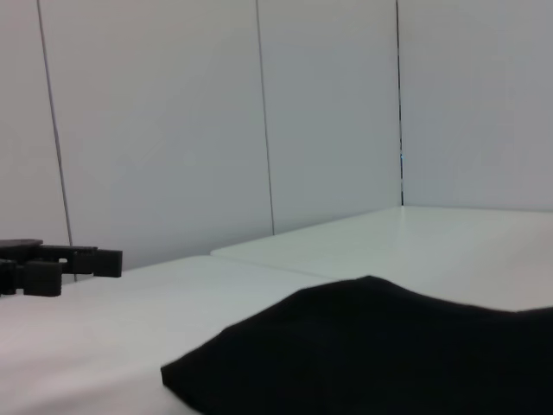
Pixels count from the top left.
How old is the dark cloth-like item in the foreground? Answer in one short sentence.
The photo can't show how old it is.
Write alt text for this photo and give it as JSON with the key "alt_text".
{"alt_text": "A dark, cloth-like item on a white surface in front of pale panels, with black gripper fingers at the left edge."}
Camera-to-surface at (x=245, y=73) range (metres)?
1.010
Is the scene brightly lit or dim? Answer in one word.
Bright
Any idea how far the surface at (x=245, y=73) is from the black shirt at (x=380, y=354) (metres)?
0.720
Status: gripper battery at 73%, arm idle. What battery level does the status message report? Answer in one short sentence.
The gripper battery is at 73%.
